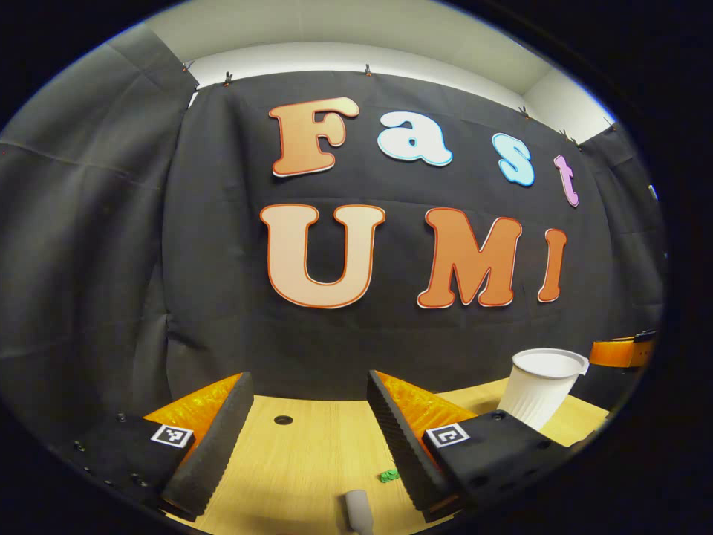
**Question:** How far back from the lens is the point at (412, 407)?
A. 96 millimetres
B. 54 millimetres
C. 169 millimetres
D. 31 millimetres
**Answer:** A. 96 millimetres

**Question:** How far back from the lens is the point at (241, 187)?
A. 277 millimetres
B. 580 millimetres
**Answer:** B. 580 millimetres

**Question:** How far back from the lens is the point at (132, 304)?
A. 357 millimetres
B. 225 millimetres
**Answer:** A. 357 millimetres

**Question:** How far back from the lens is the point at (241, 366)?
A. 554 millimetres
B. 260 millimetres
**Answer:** A. 554 millimetres

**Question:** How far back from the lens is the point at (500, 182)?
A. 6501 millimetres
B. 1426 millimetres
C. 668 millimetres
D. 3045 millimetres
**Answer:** C. 668 millimetres

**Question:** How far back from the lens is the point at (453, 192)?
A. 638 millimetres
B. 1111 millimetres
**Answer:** A. 638 millimetres

